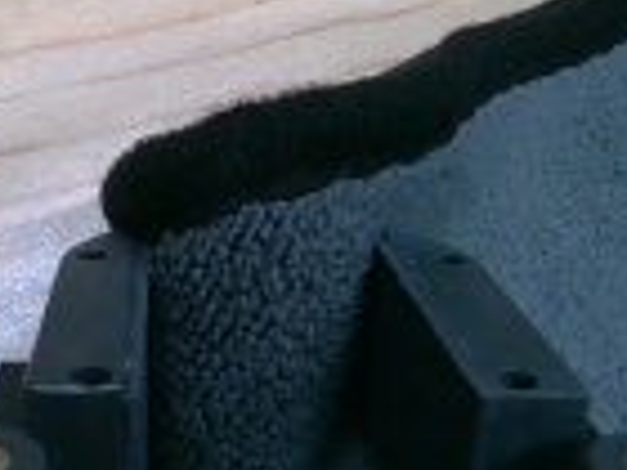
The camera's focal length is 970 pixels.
**Question:** Can you tell how far the point at (167, 185) is from the camera?
**Answer:** About 9.4 cm.

**Question:** Tell me how far into the scene the point at (494, 293) sits, measured from the camera.
**Answer:** About 9.1 cm.

**Question:** From this vantage point, how far off is the point at (441, 382)?
**Answer:** About 8.1 cm.

**Question:** Based on this photo, what's the distance between the point at (494, 293) and the point at (360, 467)?
**Answer:** About 2.1 cm.

